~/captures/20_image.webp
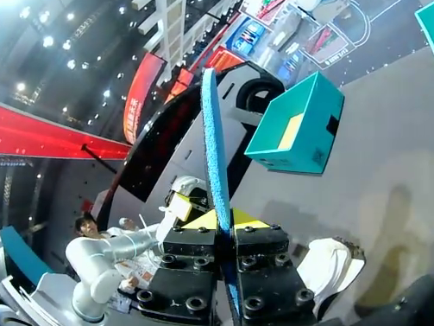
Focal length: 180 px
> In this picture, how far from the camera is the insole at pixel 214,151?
10 cm
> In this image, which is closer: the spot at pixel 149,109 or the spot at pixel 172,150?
The spot at pixel 172,150
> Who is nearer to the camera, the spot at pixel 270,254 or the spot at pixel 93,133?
The spot at pixel 270,254
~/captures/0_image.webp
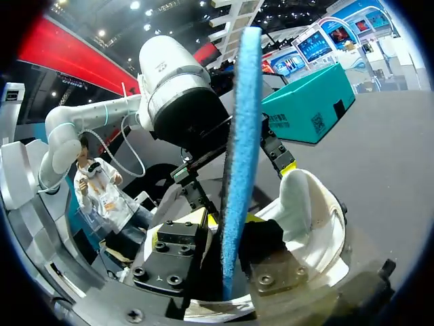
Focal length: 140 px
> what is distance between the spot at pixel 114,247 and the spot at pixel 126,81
637 cm
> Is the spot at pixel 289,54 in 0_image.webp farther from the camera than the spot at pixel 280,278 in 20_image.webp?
Yes
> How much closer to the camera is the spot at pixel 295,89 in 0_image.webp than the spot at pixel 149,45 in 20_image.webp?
514 cm
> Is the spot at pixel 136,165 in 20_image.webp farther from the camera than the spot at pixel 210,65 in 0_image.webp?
No
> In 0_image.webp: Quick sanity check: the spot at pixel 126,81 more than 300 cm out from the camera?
Yes
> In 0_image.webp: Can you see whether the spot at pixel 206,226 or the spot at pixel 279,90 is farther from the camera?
The spot at pixel 279,90
